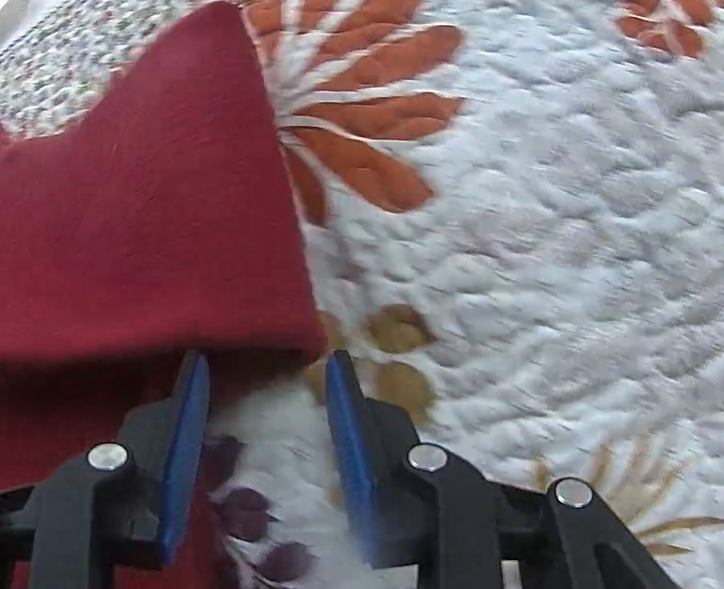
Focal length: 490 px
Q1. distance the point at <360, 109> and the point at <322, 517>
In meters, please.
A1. 0.155

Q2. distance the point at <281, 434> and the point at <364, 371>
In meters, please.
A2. 0.037

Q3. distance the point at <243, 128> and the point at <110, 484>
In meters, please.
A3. 0.152

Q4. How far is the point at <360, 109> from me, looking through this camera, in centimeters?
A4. 19.0

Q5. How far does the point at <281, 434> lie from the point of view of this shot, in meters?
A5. 0.168

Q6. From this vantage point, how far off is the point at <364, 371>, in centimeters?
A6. 17.1

